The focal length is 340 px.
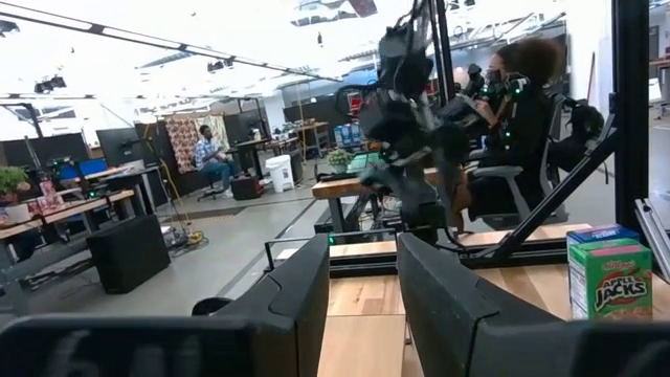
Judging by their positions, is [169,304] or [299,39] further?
[299,39]

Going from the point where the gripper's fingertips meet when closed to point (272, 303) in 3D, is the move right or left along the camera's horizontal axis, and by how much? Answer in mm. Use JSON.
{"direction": "left", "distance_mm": 22}

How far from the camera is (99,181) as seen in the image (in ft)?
11.42

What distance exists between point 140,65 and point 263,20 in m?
1.87

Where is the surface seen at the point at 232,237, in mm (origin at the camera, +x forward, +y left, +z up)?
(3913, 1204, -530)

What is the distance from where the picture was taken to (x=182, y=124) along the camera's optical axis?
4.96 m

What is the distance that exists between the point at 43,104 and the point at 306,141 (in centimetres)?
348.2

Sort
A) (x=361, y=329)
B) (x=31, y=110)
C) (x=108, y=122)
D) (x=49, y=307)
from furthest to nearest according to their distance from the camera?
(x=108, y=122)
(x=31, y=110)
(x=49, y=307)
(x=361, y=329)

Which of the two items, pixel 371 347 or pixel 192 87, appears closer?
pixel 371 347

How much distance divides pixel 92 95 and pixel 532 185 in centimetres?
529.0

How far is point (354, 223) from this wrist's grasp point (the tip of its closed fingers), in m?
1.87

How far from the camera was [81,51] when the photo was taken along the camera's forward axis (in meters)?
4.42

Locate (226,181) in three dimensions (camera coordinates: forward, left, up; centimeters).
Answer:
(532.3, 173.6, 15.0)

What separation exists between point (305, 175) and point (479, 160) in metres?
3.92

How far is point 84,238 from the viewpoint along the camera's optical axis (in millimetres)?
3119

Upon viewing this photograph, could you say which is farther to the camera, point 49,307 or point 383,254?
point 49,307

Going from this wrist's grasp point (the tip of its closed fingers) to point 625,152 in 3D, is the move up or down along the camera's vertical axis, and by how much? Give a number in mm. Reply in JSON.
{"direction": "up", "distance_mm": 86}

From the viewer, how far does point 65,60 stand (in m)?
4.35

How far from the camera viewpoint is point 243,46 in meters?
4.97

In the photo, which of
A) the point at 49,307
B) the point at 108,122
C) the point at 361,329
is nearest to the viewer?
the point at 361,329

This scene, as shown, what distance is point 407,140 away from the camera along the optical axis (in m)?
0.44

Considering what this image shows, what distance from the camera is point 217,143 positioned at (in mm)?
5209

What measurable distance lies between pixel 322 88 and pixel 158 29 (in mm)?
2309

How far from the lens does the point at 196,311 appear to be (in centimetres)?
66.3

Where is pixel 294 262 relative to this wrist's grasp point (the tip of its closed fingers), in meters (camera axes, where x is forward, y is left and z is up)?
(-0.028, 0.020, 0.002)

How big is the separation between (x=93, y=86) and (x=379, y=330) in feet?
18.33

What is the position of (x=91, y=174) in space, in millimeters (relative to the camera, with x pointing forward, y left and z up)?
(3553, 2599, 179)
